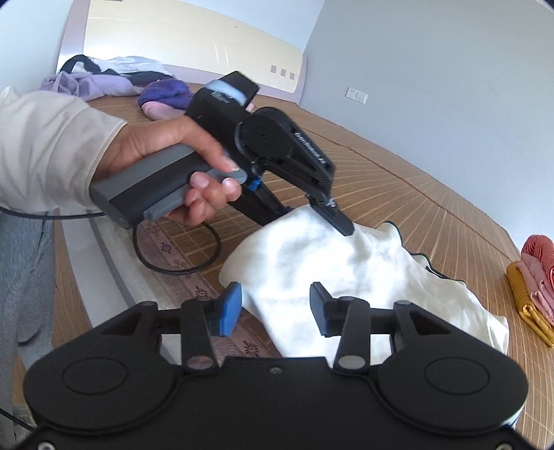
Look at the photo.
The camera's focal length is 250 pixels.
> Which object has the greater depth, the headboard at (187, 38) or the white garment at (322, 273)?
the headboard
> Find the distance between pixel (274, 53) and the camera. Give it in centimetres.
around 155.0 centimetres
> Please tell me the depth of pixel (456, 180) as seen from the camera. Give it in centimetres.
around 135.0 centimetres
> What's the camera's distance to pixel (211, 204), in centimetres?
around 19.5 centimetres
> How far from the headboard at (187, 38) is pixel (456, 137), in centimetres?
around 175.1 centimetres
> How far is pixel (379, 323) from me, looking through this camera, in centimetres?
around 8.4 centimetres
